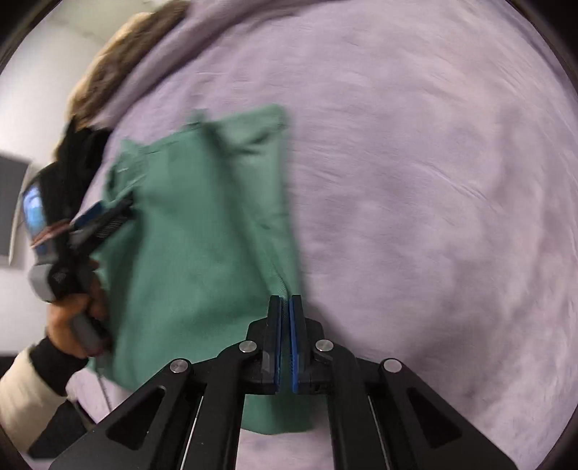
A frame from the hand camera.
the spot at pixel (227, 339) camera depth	13.0 centimeters
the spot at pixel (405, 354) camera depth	10.0 centimeters
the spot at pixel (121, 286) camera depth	18.8 centimeters
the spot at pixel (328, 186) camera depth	13.4 centimeters
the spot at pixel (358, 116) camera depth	12.8 centimeters
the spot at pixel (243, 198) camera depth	14.6 centimeters
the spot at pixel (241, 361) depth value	6.8 centimeters
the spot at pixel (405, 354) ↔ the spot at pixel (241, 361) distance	9.0 centimeters
